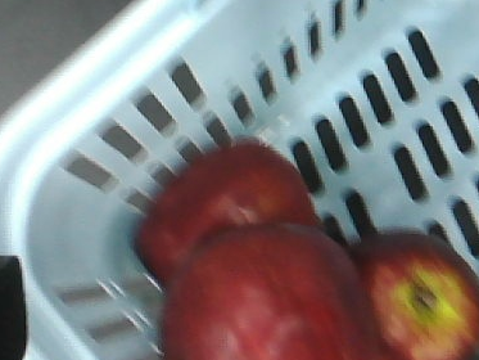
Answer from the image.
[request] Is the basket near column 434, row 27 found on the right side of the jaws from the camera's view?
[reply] yes
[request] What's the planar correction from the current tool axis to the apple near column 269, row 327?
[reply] 0.4 cm to the right, 6.0 cm down
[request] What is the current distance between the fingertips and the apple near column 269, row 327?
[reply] around 9.4 cm
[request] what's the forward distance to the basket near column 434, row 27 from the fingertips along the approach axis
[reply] around 25.1 cm
